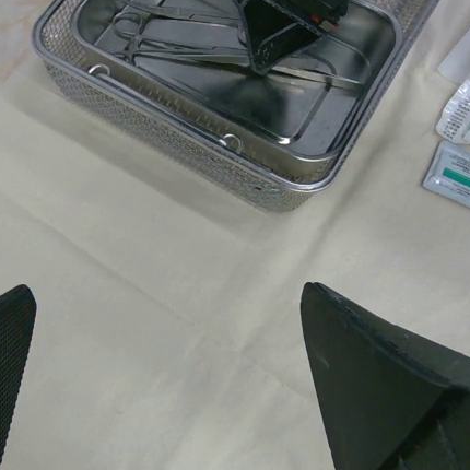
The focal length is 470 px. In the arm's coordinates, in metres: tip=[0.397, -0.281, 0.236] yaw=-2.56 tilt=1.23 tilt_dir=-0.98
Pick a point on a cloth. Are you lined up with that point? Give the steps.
Cloth: at (167, 400)
Spot straight below the gripper: (179, 361)
Offset right in the picture ≈ -0.009 m
Offset up in the picture ≈ -0.026 m
Picture right, in the arm's axes = (cos(yaw), sin(yaw)) = (cos(-2.56), sin(-2.56)) = (-0.836, -0.549)
Picture up, in the arm's axes = (-sin(yaw), cos(yaw)) = (0.549, -0.836)
Move = offset right * picture right + offset up * picture up = -0.009 * (-0.836, -0.549) + (-0.026) * (0.549, -0.836) = (-0.007, 0.027) m
Goal = tip + move = (0.397, -0.281) + (-0.007, 0.027) = (0.390, -0.254) m
Length of the move = sqrt((-0.007)^2 + 0.027^2) = 0.028 m
Lined up (within 0.02 m)? 0.028 >= 0.02, so no
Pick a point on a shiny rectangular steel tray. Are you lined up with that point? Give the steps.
Shiny rectangular steel tray: at (273, 154)
Spot straight below the gripper: (179, 361)
Offset right in the picture ≈ 0.068 m
Offset up in the picture ≈ 0.135 m
Picture right, in the arm's axes = (cos(yaw), sin(yaw)) = (cos(-2.56), sin(-2.56)) = (-0.836, -0.549)
Picture up, in the arm's axes = (-sin(yaw), cos(yaw)) = (0.549, -0.836)
Move = offset right * picture right + offset up * picture up = 0.068 * (-0.836, -0.549) + 0.135 * (0.549, -0.836) = (0.017, -0.150) m
Goal = tip + move = (0.397, -0.281) + (0.017, -0.150) = (0.414, -0.431) m
Length of the move = sqrt(0.017^2 + (-0.150)^2) = 0.151 m
Lined up (within 0.02 m)? 0.151 >= 0.02, so no
